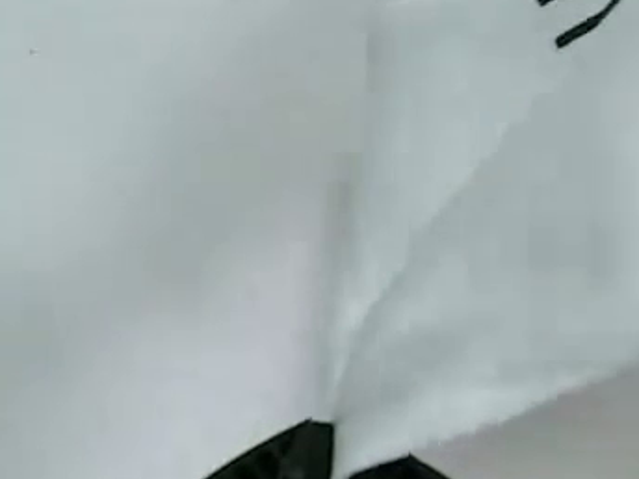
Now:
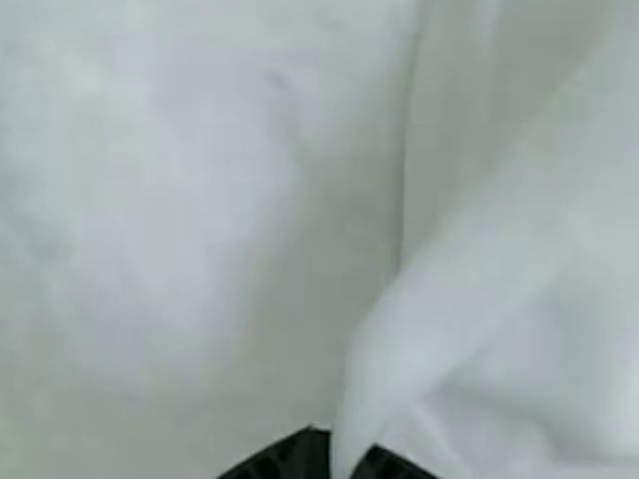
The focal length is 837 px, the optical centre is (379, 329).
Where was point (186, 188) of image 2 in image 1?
out of view
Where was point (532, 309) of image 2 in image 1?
out of view
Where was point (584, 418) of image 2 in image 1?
out of view
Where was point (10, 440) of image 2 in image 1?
out of view
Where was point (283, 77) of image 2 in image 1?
hidden
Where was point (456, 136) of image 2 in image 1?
out of view
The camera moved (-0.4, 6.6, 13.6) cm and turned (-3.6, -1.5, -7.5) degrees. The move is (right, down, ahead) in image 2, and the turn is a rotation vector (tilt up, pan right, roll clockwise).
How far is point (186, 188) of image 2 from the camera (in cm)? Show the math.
Same point in image 1: out of view, so can't triangulate
Depth: about 14.0 cm
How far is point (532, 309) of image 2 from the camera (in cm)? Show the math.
Same point in image 1: out of view, so can't triangulate
Depth: about 13.1 cm
